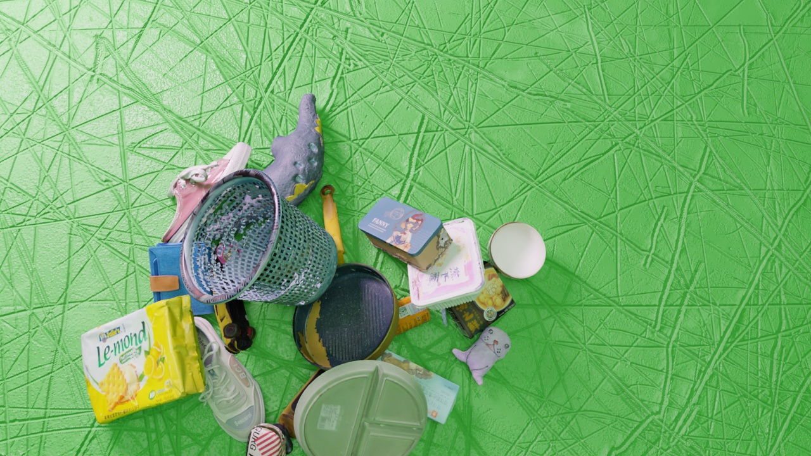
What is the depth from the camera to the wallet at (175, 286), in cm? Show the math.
Edges: (159, 243), (195, 315)
Real span parallel to the image plane ≈ 14.2 cm
Span in the image = √((195 - 159)² + (315 - 243)²) = 80 px
Focal length ≈ 580 px
Depth = focal length × real span / span in the image = 580 × 14.2 / 80 = 103.0 cm
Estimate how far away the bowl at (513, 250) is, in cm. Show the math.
Edges: (488, 250), (546, 250)
Real span parallel to the image plane ≈ 11.4 cm
Span in the image = 546 - 488 = 58 px
Depth = focal length × real span / span in the image = 580 × 11.4 / 58 = 114.0 cm
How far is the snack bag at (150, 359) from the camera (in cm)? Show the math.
Edges: (85, 379), (198, 343)
Real span parallel to the image plane ≈ 19.5 cm
Span in the image = √((198 - 85)² + (379 - 343)²) = 119 px
Depth = focal length × real span / span in the image = 580 × 19.5 / 119 = 95.0 cm
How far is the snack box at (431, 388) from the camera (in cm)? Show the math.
Edges: (378, 358), (456, 397)
Real span parallel to the image plane ≈ 15.8 cm
Span in the image = √((456 - 378)² + (397 - 358)²) = 87 px
Depth = focal length × real span / span in the image = 580 × 15.8 / 87 = 105.3 cm
